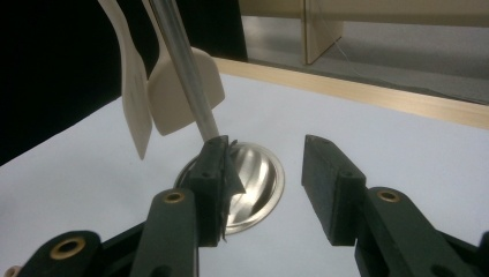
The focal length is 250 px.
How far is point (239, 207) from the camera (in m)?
0.294
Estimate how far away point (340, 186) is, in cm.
7.3
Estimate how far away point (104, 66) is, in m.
0.888
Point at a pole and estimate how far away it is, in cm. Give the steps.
Pixel: (185, 74)
Edges: (175, 71), (197, 63)
Size in pixels = sqrt((197 - 175)**2 + (71 - 63)**2) = 23 px
Real size ~ 2.0 cm
Distance = focal length * real size / size in pixels = 250 * 2.0 / 23 = 21.7 cm
